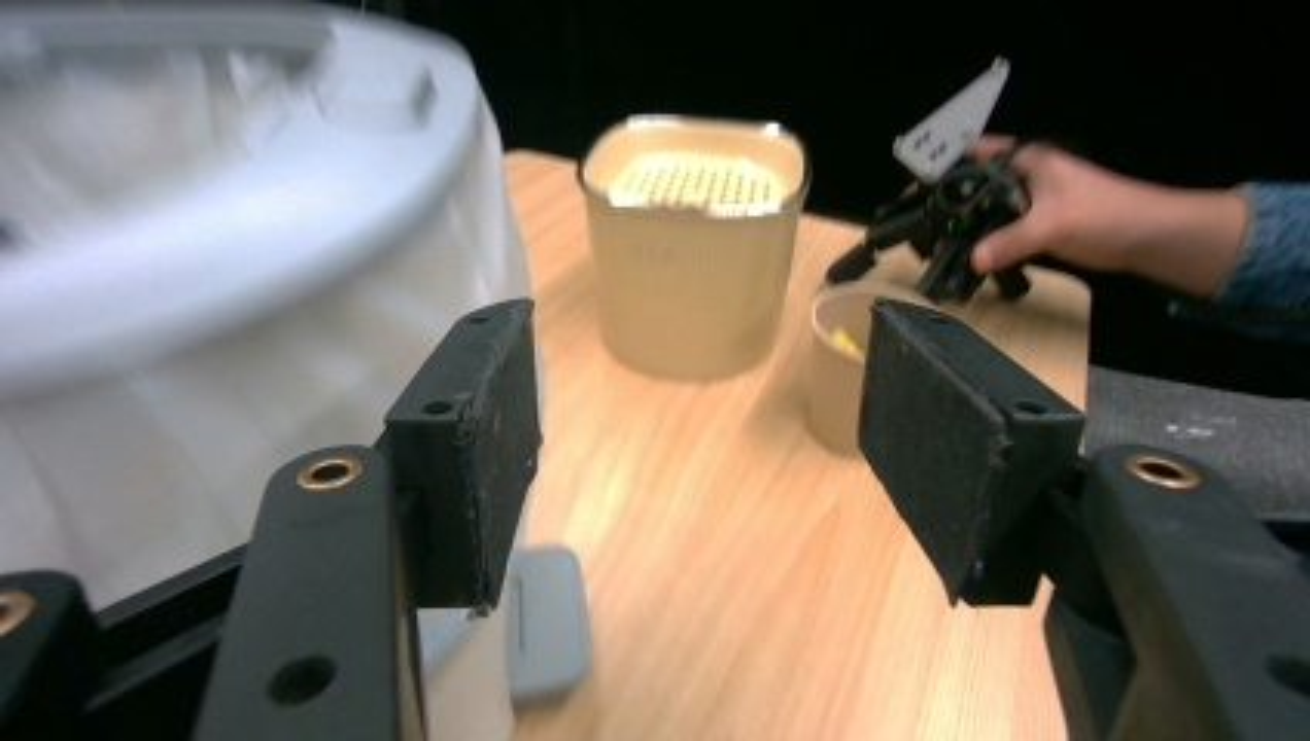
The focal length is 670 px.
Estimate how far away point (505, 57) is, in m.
1.50
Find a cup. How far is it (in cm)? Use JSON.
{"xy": [693, 180], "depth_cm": 46.5}
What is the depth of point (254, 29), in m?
0.21
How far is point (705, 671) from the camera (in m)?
0.30
